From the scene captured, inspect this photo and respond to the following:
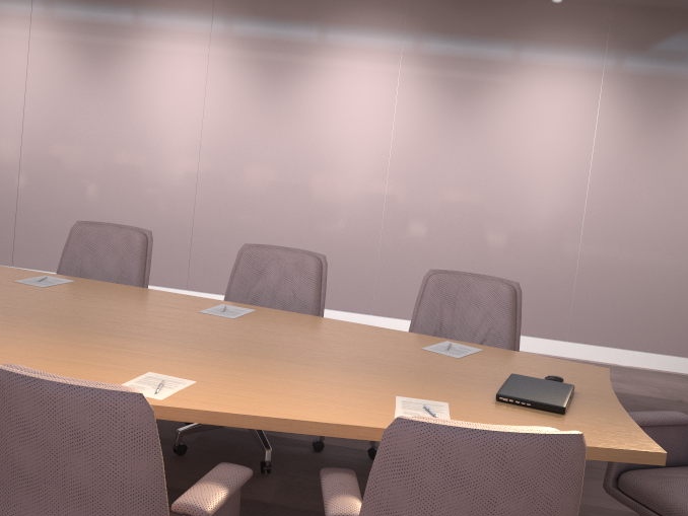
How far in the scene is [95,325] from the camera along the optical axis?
11.2ft

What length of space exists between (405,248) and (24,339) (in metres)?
4.43

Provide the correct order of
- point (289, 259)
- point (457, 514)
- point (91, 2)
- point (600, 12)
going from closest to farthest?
point (457, 514) < point (289, 259) < point (600, 12) < point (91, 2)

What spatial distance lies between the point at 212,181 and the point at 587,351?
10.8 feet

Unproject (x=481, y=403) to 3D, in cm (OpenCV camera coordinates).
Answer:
(45, 47, 297)

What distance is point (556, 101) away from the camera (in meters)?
6.94

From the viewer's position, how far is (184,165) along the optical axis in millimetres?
7371

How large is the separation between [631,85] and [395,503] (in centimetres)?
549

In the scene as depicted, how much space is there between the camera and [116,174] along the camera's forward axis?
7456mm

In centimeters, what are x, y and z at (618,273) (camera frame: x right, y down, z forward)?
(213, 12, 705)

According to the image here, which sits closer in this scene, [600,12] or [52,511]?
[52,511]

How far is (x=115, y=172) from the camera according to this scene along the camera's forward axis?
7453mm

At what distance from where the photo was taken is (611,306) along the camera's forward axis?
7.09 meters

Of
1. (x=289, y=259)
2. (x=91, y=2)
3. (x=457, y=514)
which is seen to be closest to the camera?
(x=457, y=514)

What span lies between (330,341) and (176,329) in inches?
23.9

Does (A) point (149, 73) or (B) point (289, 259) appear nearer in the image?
(B) point (289, 259)

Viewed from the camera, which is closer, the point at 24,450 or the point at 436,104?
the point at 24,450

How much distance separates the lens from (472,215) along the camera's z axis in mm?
7135

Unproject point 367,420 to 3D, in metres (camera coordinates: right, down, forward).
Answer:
(0.07, 0.48, 2.68)

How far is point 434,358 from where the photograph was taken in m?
3.51

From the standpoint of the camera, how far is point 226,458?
427cm

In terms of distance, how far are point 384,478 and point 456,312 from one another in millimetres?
2321

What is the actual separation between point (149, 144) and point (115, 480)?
18.3ft
